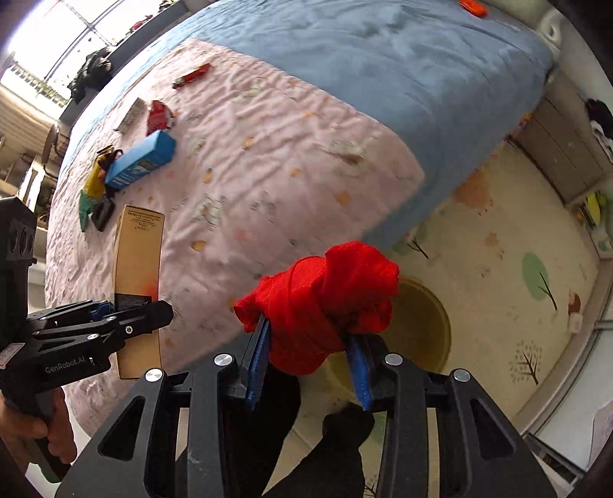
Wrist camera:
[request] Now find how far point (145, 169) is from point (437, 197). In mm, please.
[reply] 574
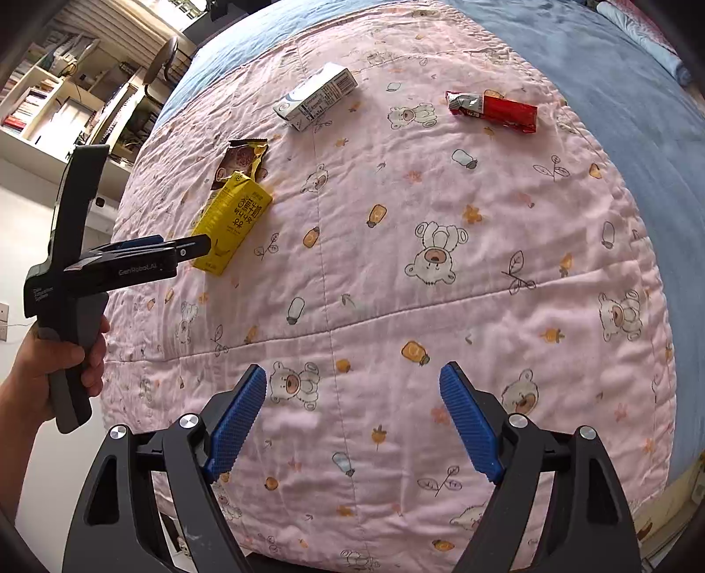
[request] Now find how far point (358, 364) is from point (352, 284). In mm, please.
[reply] 71
